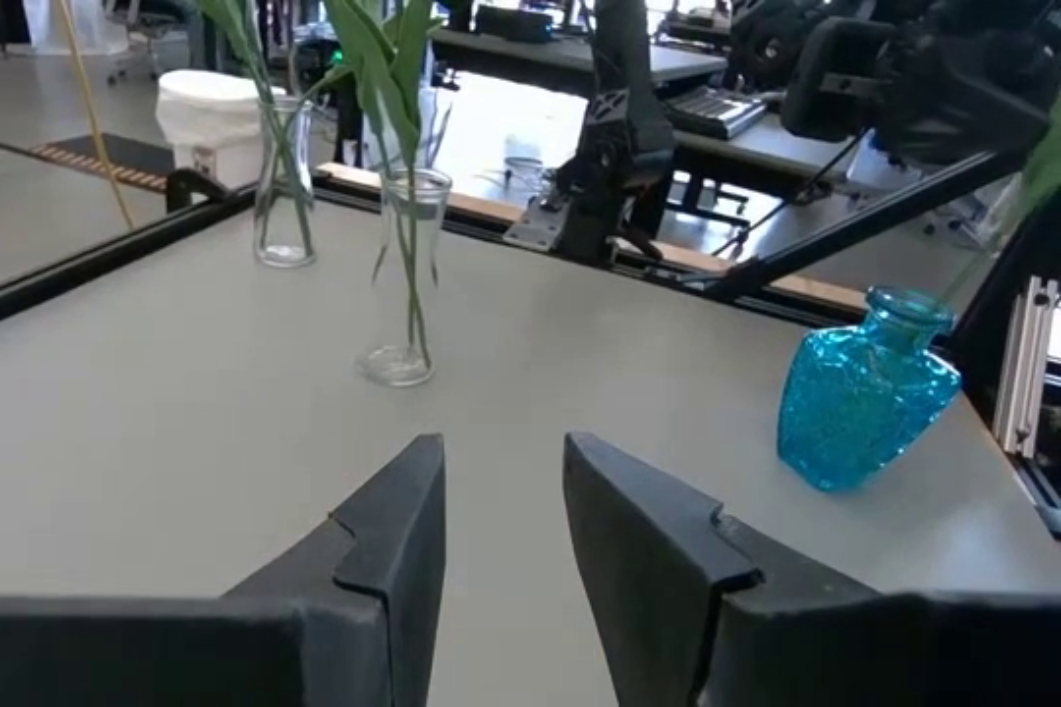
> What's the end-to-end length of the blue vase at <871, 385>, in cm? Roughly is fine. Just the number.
13
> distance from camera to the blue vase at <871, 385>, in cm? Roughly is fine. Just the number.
37
